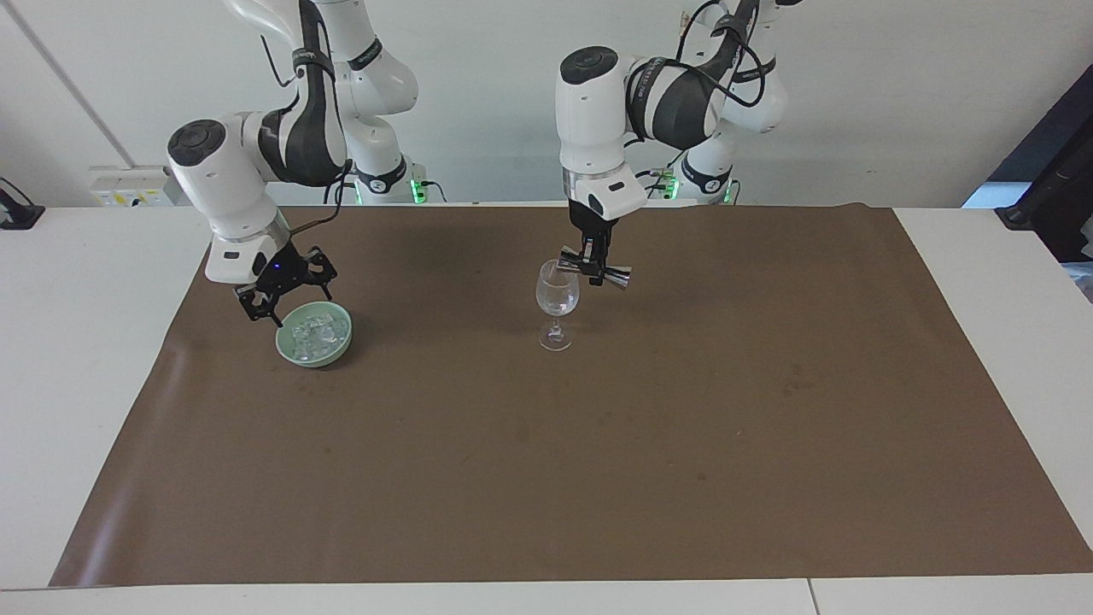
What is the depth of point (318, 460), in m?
0.882
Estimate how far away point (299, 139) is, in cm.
68.7
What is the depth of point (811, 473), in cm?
88.3
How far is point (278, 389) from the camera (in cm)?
95.8
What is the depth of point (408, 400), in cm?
95.0
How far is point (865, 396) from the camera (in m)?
0.973
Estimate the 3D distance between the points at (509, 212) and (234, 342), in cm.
63.5
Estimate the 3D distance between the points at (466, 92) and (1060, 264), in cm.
161.5
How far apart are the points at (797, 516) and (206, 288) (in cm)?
119.4
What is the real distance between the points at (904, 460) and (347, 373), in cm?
100.2
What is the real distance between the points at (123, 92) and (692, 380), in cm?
188.1
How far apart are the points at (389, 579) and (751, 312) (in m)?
0.818
